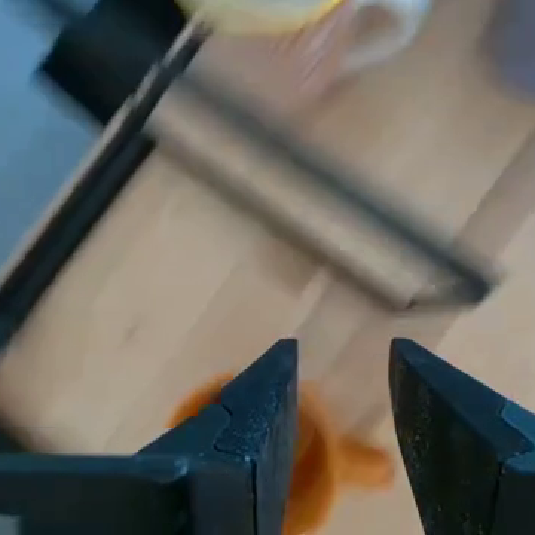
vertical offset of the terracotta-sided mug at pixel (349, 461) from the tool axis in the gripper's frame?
Down by 6.5 inches.
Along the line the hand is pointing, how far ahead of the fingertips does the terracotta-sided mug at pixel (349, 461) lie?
6.0 inches.
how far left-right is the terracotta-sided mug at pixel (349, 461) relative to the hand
Right by 0.9 inches.
